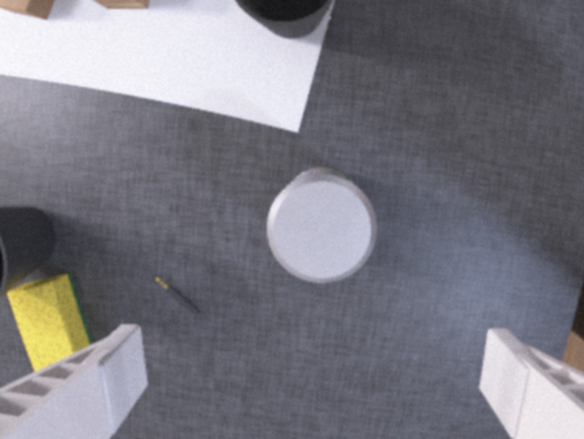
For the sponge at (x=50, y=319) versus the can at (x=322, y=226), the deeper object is the sponge.
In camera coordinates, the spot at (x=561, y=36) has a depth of 36.6 cm.
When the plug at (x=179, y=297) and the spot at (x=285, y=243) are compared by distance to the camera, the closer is the spot at (x=285, y=243).
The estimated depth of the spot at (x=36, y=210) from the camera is 40.7 cm.
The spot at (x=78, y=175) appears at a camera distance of 41.2 cm.
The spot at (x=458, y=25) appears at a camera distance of 37.2 cm.
